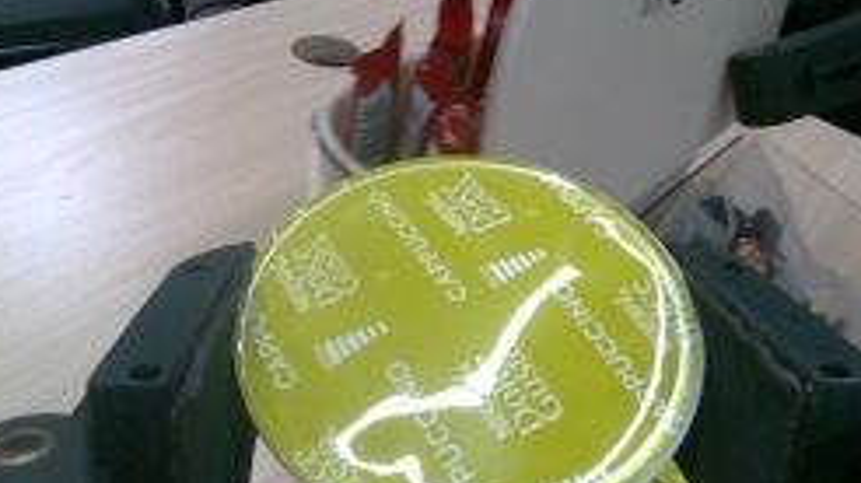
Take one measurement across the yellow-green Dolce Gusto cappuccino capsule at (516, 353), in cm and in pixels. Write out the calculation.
Physical size ~ 4.8 cm
Opposite edges: (239, 353), (698, 353)
Size in the image = 698 - 239 = 459 px
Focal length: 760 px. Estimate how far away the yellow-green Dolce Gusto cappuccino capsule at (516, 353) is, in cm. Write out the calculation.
Depth = focal length * physical size / size in the image = 760 * 4.8 / 459 = 7.9 cm
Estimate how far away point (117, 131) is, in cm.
42.6
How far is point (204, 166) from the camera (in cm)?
41.3
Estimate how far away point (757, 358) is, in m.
0.074
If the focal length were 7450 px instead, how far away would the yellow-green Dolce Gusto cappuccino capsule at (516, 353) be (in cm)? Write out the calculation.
Depth = focal length * physical size / size in the image = 7450 * 4.8 / 459 = 77.9 cm
